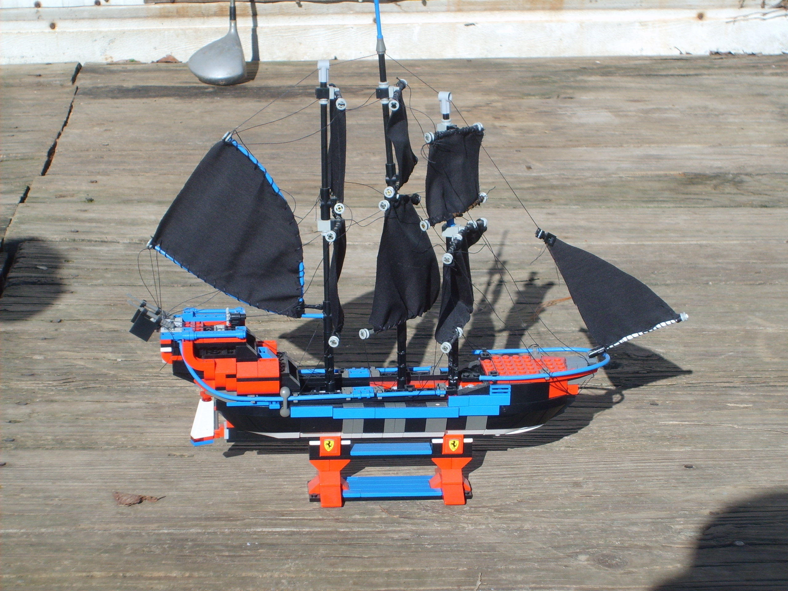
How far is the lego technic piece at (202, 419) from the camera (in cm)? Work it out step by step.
Edges: (201, 397), (198, 445)
Actual size ~ 3.8 cm
Apparent size = sqrt((201 - 198)**2 + (445 - 397)**2) = 48 px
Focal length ~ 1840 px
Distance from the camera = focal length * actual size / apparent size = 1840 * 3.8 / 48 = 145.7 cm
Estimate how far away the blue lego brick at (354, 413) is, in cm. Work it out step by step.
Edges: (332, 413), (375, 413)
Actual size ~ 3.2 cm
Apparent size = 375 - 332 = 43 px
Distance from the camera = focal length * actual size / apparent size = 1840 * 3.2 / 43 = 136.9 cm
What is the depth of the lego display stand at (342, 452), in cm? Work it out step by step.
Edges: (309, 459), (472, 458)
Actual size ~ 12.9 cm
Apparent size = sqrt((472 - 309)**2 + (459 - 458)**2) = 163 px
Distance from the camera = focal length * actual size / apparent size = 1840 * 12.9 / 163 = 145.6 cm
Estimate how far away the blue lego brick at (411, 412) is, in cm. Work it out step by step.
Edges: (374, 412), (459, 412)
Actual size ~ 6.5 cm
Apparent size = 459 - 374 = 85 px
Distance from the camera = focal length * actual size / apparent size = 1840 * 6.5 / 85 = 140.7 cm
